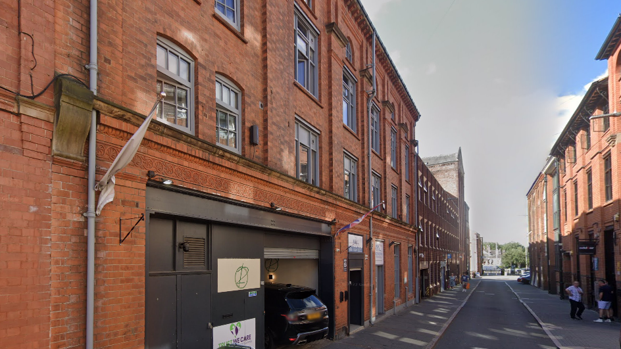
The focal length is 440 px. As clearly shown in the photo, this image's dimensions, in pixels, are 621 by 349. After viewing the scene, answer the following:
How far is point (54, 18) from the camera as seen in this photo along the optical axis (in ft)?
18.1

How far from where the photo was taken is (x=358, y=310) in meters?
16.6

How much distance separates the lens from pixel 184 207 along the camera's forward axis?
25.1ft

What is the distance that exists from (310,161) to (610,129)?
13825 mm

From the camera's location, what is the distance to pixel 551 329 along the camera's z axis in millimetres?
16969

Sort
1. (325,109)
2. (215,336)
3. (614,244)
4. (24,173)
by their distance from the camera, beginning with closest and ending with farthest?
(24,173)
(215,336)
(325,109)
(614,244)

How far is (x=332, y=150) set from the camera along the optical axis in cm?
1486

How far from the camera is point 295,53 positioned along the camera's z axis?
13.1 m

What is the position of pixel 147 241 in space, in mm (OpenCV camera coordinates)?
(-2470, 1018, 6730)

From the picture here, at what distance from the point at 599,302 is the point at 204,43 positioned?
1908cm

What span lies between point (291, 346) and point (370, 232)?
6.73 metres

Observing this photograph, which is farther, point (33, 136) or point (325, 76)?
point (325, 76)

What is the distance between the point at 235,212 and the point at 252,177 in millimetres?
891

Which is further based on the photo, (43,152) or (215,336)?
(215,336)

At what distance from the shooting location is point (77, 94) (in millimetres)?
5520

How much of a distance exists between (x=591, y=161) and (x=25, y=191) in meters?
24.8

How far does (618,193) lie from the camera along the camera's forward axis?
18.3 meters

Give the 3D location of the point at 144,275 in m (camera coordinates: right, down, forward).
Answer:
(-2.47, 1.51, 6.60)

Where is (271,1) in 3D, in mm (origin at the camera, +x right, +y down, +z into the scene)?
(-981, -4338, 11125)

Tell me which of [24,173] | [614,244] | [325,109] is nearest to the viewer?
[24,173]

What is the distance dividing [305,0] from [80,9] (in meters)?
9.32

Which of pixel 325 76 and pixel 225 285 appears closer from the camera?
pixel 225 285

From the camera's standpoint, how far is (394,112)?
25375 mm
